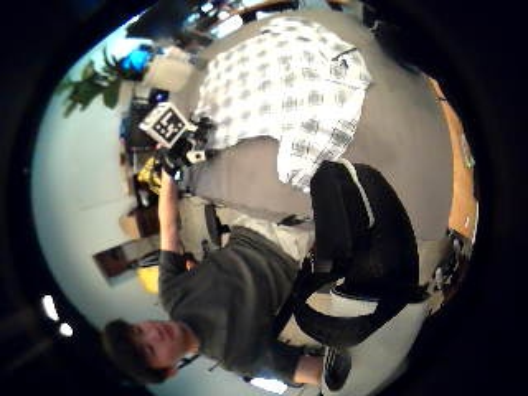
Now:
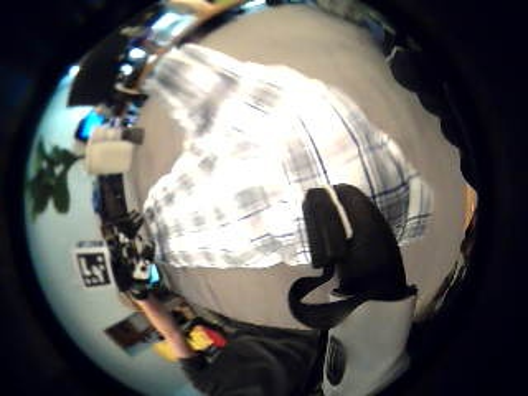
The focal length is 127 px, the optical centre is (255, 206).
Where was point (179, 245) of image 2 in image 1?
[219, 133]
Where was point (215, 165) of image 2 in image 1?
[268, 84]
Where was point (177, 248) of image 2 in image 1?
[216, 136]
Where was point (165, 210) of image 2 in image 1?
[219, 109]
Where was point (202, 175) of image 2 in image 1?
[257, 88]
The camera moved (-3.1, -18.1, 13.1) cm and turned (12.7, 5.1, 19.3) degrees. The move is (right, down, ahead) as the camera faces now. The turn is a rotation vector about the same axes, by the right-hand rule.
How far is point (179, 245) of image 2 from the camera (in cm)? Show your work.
Same point in image 1: (219, 133)
Lens distortion: too large to triangulate
Estimated depth ≈ 25.3 cm
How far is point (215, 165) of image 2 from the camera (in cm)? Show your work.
Same point in image 1: (268, 84)
Lens distortion: too large to triangulate
Estimated depth ≈ 16.6 cm
